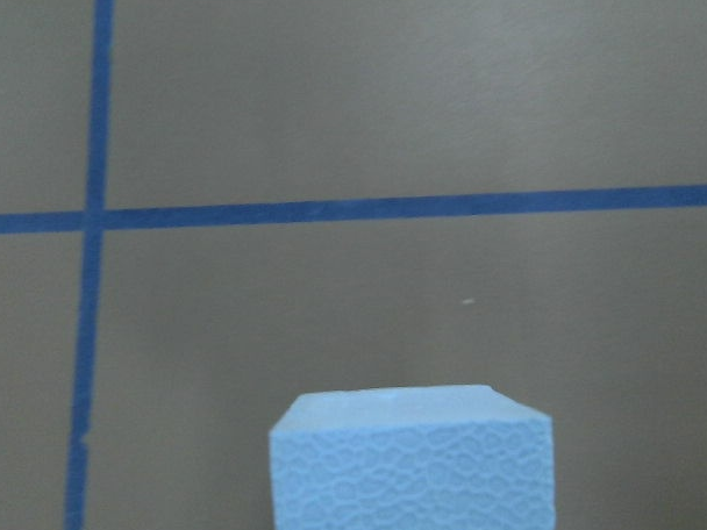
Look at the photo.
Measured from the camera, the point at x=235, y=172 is 28.4 cm away.
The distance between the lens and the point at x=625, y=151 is 27.5 cm.
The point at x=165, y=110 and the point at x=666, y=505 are 32.3 cm apart.
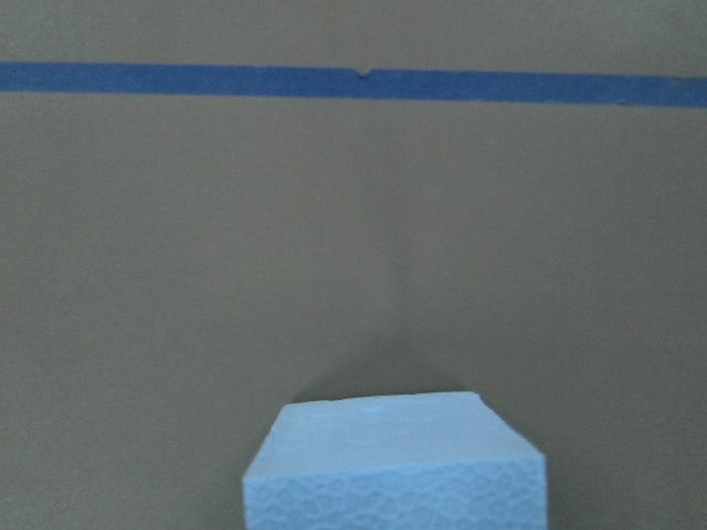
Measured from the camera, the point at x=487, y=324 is 16.9 cm away.
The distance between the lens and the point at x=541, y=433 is 16.7 cm.
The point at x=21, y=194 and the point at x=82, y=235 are 2.5 cm apart.
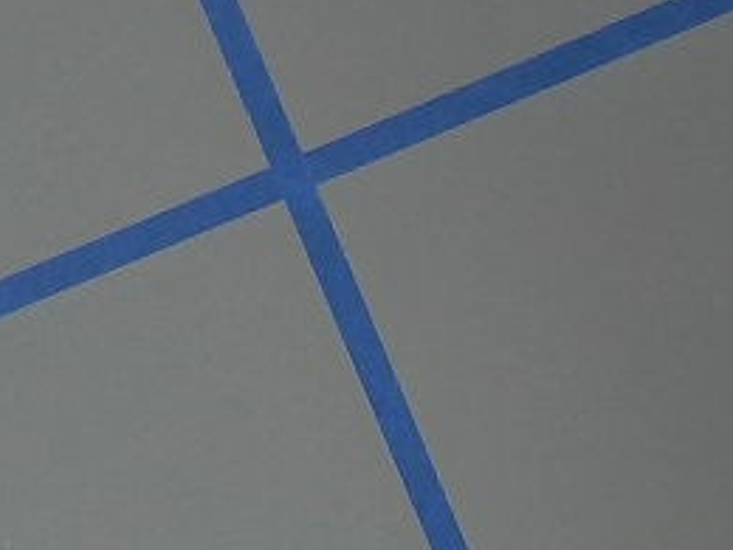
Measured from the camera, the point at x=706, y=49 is 38.2 cm away.
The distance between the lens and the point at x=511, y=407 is 38.5 cm.
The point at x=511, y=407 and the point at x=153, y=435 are 10.7 cm apart.
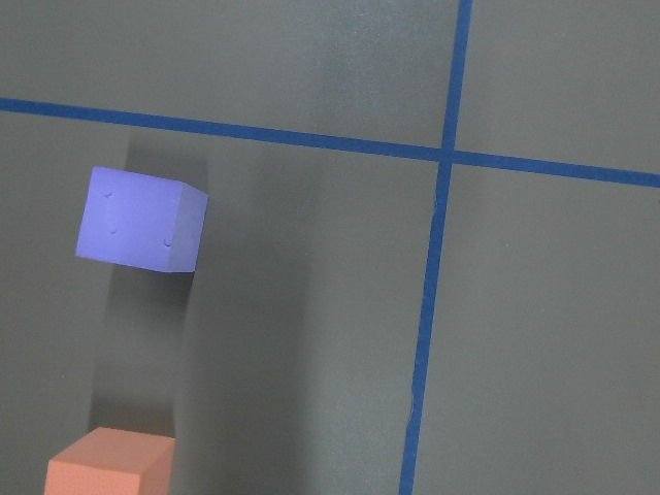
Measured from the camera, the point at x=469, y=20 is 37.6 cm away.
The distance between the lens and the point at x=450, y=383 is 36.4 cm.
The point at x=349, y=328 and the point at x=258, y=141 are 16.2 cm apart.
